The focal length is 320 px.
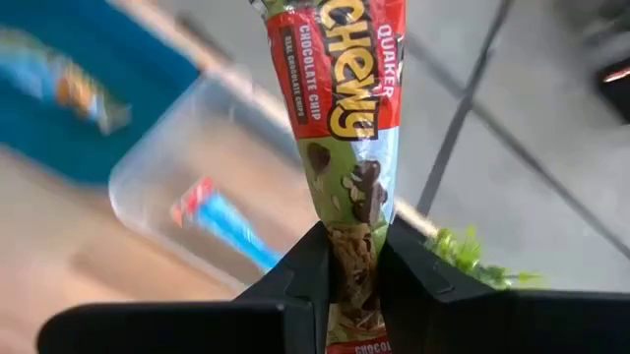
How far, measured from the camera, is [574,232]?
176.9 cm

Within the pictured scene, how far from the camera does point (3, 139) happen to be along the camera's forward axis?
9.35 inches

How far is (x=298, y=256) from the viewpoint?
7.7cm

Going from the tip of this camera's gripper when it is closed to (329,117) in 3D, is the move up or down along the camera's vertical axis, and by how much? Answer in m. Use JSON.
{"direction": "up", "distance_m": 0.032}

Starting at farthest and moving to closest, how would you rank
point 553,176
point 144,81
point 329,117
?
point 553,176 > point 144,81 > point 329,117

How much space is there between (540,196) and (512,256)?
16.94 inches

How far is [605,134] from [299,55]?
285.4 cm

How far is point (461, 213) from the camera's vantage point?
4.691ft

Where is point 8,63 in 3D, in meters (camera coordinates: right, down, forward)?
(-0.242, -0.090, 0.247)

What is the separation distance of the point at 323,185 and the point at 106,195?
0.25 m

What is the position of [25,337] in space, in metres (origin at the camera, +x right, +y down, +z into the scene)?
(-0.206, 0.112, 0.223)

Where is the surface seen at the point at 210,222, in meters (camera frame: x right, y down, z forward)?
(-0.097, 0.040, 0.285)

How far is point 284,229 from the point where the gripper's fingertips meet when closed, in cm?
21.6

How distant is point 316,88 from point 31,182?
0.28 meters

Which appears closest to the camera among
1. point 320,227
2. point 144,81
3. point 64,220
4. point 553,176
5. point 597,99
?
point 320,227

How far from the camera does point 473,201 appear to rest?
4.862 feet

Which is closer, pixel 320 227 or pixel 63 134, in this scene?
pixel 320 227

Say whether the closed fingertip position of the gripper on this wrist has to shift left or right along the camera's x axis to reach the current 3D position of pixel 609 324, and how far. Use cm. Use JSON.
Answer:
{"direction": "right", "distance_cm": 2.1}

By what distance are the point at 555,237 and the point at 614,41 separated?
158.6 cm

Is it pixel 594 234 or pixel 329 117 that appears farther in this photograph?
pixel 594 234

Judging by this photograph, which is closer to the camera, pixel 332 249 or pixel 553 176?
pixel 332 249

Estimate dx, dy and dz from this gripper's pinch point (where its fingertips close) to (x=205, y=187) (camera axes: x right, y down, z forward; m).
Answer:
(-0.114, -0.010, 0.183)

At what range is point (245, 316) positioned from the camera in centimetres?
3.4

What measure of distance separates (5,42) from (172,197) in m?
0.17

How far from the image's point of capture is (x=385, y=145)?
7.4cm

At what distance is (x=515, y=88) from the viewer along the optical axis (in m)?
1.80

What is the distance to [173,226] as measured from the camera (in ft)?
0.90
